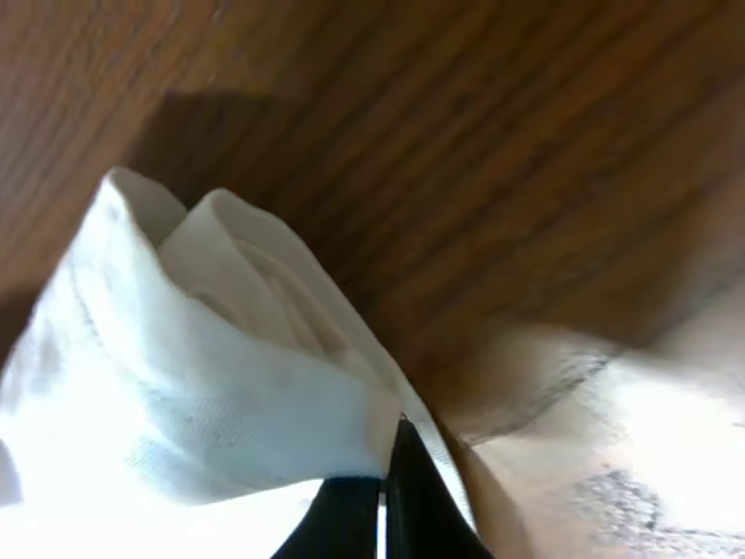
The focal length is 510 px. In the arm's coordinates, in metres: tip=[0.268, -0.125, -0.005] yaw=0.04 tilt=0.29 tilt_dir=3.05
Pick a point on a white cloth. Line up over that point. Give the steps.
White cloth: pixel (162, 334)
Going straight down, the gripper lands at: (392, 431)
Offset right in the picture ≈ -0.028 m
Offset up in the picture ≈ 0.031 m
Picture right, in the arm's axes = (cos(yaw), sin(yaw)) = (cos(0.04), sin(0.04)) = (0.999, 0.040)
Picture up, in the arm's axes = (-sin(yaw), cos(yaw)) = (-0.040, 0.999)
Move = offset right × picture right + offset up × picture up = -0.028 × (0.999, 0.040) + 0.031 × (-0.040, 0.999) = (-0.029, 0.030) m
Target = tip + move = (0.268, -0.125) + (-0.029, 0.030) = (0.239, -0.095) m
Distance to move = √((-0.029)² + 0.030²) = 0.042 m
Already lined up (within 0.02 m)? 0.042 ≥ 0.02, so no
